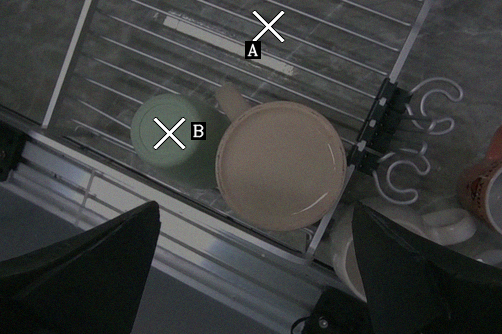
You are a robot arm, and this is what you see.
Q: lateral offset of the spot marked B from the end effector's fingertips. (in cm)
6.2 centimeters left
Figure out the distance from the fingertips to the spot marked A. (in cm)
Approximately 27.1 centimeters
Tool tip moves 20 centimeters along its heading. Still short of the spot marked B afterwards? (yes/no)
No
